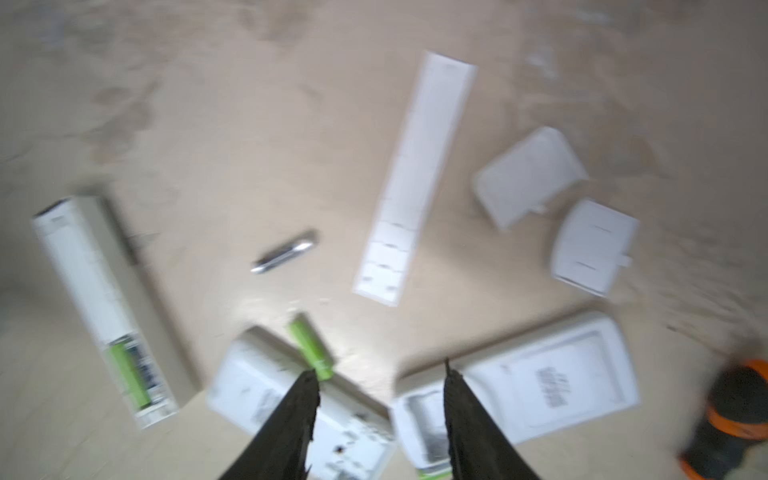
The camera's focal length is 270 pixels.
What planar nudge makes the fingers point straight at the long cover @ (415, 178)?
Answer: right: 2.5 centimeters, then up: 4.0 centimeters
How much more forward travel do the fingers need to be level with the long cover @ (415, 178)?
Answer: 10.9 centimeters
